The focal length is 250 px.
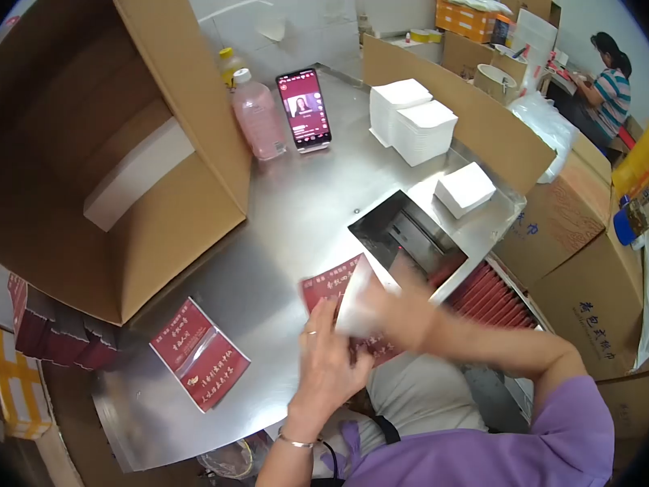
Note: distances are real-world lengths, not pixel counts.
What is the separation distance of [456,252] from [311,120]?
0.377 meters

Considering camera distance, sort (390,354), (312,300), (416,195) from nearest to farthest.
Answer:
(390,354) < (312,300) < (416,195)

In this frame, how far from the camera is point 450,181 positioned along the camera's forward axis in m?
0.376

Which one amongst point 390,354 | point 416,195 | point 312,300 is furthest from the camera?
point 416,195

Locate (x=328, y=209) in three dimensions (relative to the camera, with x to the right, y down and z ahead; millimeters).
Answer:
(7, -60, 435)

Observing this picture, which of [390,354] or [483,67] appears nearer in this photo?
[390,354]

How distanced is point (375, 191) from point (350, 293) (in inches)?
8.65

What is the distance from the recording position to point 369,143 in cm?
49.5

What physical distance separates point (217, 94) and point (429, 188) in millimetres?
422

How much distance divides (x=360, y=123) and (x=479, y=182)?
297mm

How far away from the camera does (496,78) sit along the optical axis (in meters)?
0.351

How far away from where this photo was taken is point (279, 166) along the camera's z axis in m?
0.520

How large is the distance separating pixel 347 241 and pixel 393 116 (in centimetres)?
24.5

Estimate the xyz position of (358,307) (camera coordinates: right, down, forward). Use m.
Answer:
(0.039, 0.073, 0.276)

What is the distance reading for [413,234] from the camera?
22.03 inches

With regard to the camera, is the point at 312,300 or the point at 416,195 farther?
the point at 416,195

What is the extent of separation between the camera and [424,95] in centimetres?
38.7

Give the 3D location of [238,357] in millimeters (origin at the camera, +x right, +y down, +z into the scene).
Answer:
(-128, 171, 330)

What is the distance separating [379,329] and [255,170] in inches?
16.86

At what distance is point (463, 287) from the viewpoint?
0.414 metres

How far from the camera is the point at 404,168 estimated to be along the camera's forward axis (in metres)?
0.456

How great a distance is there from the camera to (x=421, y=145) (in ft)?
1.324
